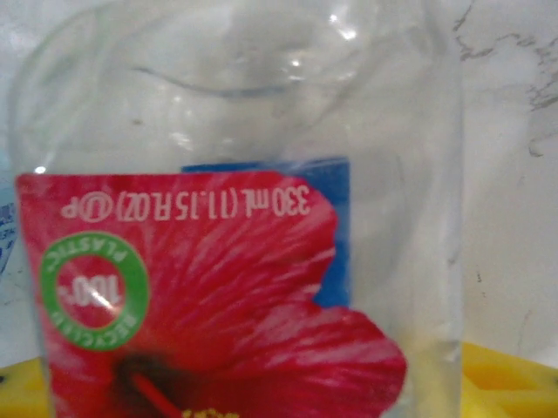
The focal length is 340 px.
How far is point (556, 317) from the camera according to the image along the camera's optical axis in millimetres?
92

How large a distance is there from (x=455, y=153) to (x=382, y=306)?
44 millimetres

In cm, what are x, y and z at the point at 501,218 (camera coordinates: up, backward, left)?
(-0.2, -8.9, -5.8)

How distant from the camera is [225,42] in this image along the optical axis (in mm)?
83

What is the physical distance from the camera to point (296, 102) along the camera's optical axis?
0.277ft

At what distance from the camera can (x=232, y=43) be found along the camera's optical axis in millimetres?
83

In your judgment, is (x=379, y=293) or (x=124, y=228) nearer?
(x=124, y=228)

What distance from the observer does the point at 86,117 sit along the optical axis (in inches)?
3.31

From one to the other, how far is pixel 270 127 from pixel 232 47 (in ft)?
0.070

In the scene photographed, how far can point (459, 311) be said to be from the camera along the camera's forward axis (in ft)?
0.302

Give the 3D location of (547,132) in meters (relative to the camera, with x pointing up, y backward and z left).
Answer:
(0.020, -0.085, -0.068)

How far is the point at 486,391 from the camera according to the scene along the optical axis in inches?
2.38

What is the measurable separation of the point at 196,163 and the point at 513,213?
82mm

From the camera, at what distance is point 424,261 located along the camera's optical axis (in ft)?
0.294

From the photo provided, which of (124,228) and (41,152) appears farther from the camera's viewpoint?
(41,152)

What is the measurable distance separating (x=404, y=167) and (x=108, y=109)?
7.5 cm
